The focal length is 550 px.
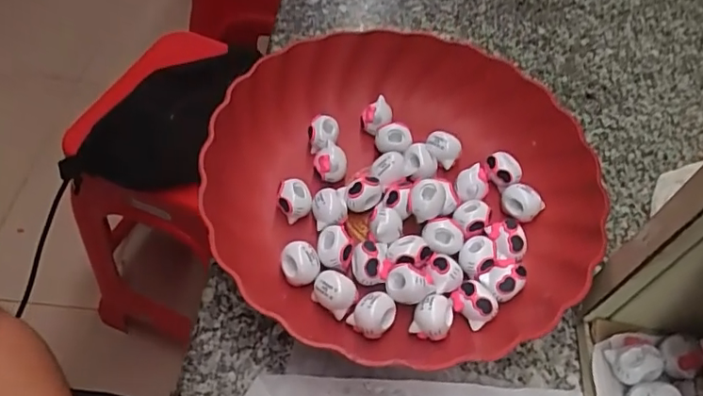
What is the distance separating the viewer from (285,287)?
328 mm

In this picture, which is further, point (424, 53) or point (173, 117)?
point (173, 117)

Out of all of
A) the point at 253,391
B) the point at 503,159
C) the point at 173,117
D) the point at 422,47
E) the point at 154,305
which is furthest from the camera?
the point at 154,305

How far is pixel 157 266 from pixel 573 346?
99.1 centimetres

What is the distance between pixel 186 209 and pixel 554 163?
46.8 cm

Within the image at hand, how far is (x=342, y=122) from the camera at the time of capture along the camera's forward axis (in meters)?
0.424

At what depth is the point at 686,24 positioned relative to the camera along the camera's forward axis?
0.581 meters

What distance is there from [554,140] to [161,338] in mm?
905

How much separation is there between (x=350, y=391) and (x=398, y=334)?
43 millimetres

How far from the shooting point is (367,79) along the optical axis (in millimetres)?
443

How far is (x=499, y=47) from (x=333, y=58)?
0.181 metres

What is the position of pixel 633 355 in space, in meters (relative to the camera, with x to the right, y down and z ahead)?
(0.150, 0.084, 0.292)

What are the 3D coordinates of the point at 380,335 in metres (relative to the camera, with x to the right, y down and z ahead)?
(0.016, 0.078, 0.311)

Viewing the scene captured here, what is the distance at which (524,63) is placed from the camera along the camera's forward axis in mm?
506

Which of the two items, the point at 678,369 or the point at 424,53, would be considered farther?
the point at 424,53

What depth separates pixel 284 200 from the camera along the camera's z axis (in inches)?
13.60

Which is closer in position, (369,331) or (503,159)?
(369,331)

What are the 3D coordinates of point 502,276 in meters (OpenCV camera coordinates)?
(0.091, 0.047, 0.328)

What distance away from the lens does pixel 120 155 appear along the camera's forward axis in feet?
2.327

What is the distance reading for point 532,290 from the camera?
0.334 m

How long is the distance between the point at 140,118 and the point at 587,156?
0.540 meters

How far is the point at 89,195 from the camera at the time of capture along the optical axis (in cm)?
75.3

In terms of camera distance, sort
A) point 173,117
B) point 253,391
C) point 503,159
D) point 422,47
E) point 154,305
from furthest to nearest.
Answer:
point 154,305 > point 173,117 > point 422,47 > point 503,159 > point 253,391
